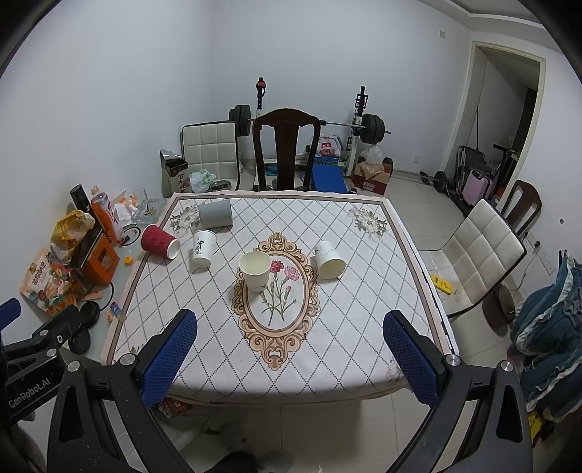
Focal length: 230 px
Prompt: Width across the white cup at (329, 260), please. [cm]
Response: It measures about 6.4 centimeters.

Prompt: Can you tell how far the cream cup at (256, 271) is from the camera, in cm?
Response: Approximately 50.0 centimeters.

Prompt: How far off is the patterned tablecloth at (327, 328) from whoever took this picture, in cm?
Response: It's 49.6 centimeters away.

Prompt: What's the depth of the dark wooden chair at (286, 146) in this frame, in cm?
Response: Around 132.1 centimeters.

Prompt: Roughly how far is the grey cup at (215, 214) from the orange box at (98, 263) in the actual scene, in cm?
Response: I get 40.8 centimeters.

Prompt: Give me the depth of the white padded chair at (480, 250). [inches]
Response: Somewhere near 32.7 inches.

